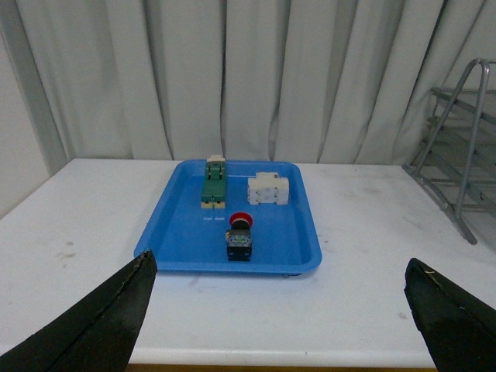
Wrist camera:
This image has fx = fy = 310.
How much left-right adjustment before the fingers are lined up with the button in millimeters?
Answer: Left by 22 millimetres.
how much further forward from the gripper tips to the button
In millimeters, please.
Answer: About 285 millimetres.
